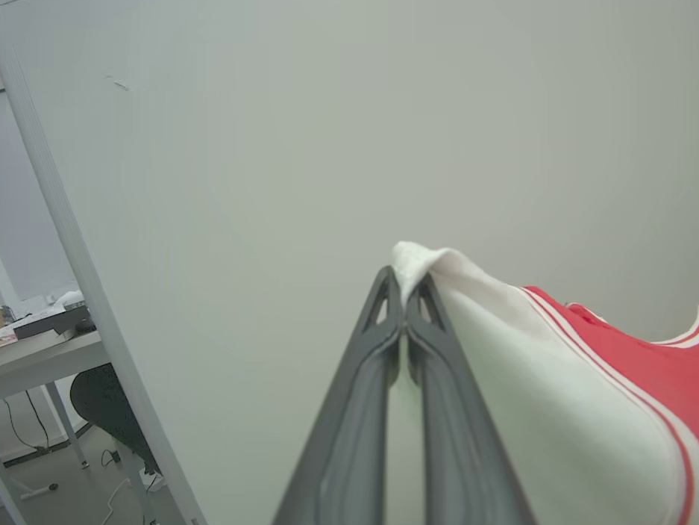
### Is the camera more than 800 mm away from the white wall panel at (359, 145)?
no

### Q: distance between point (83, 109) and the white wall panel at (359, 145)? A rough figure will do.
339 mm

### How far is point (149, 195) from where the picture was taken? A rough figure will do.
481 mm

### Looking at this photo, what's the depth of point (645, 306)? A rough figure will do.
530 mm

